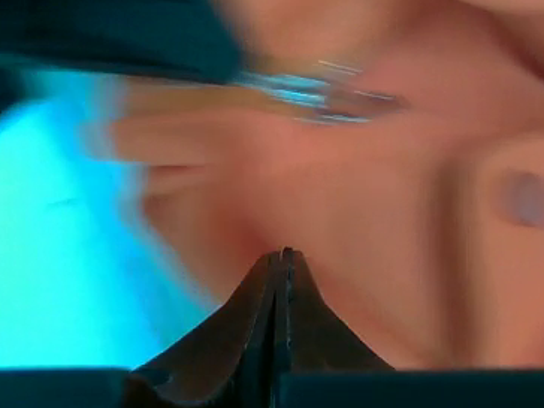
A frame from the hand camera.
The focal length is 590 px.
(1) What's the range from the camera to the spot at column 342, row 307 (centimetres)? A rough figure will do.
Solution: The depth is 20 cm.
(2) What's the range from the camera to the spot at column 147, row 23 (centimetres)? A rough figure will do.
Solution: The depth is 17 cm.
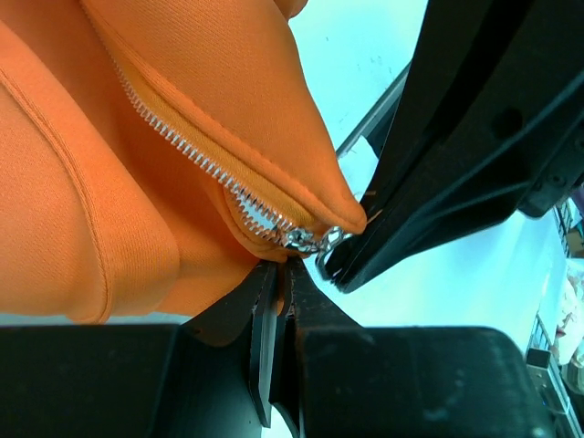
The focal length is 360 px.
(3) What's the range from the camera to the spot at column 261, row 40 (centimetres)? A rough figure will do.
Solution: The depth is 12 cm.
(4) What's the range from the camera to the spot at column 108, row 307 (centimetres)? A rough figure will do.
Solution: The depth is 13 cm.
